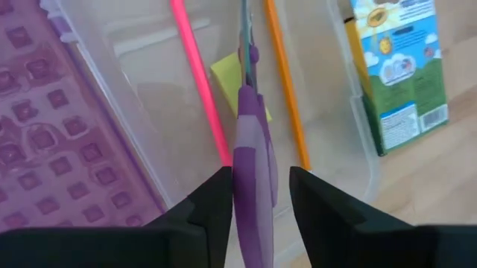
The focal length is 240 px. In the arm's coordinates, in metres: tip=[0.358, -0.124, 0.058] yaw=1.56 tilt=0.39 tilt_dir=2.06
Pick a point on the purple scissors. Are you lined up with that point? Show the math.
Purple scissors: pixel (252, 141)
Where the gripper would land: (262, 178)
Offset right in the picture ≈ -0.003 m
Offset up in the picture ≈ 0.017 m
Picture right, in the arm's axes = (cos(yaw), sin(yaw)) = (cos(1.56), sin(1.56)) = (0.011, 1.000)
Picture up, in the arm's axes = (-sin(yaw), cos(yaw)) = (-1.000, 0.011)
Move = offset right · picture right + offset up · picture up = -0.003 · (0.011, 1.000) + 0.017 · (-1.000, 0.011) = (-0.017, -0.003) m
New position = tip + move = (0.358, -0.124) + (-0.017, -0.003) = (0.341, -0.127) m
Distance to move = √((-0.017)² + (-0.003)²) = 0.017 m
Lined up (within 0.02 m)? 0.017 < 0.02, so yes
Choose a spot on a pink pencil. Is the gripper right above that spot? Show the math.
Pink pencil: pixel (199, 78)
Where the gripper would land: (262, 178)
Offset right in the picture ≈ -0.018 m
Offset up in the picture ≈ 0.048 m
Picture right, in the arm's axes = (cos(yaw), sin(yaw)) = (cos(1.56), sin(1.56)) = (0.011, 1.000)
Picture up, in the arm's axes = (-sin(yaw), cos(yaw)) = (-1.000, 0.011)
Move = offset right · picture right + offset up · picture up = -0.018 · (0.011, 1.000) + 0.048 · (-1.000, 0.011) = (-0.048, -0.017) m
New position = tip + move = (0.358, -0.124) + (-0.048, -0.017) = (0.310, -0.141) m
Distance to move = √((-0.048)² + (-0.017)²) = 0.051 m
Lined up (within 0.02 m)? 0.051 ≥ 0.02, so no
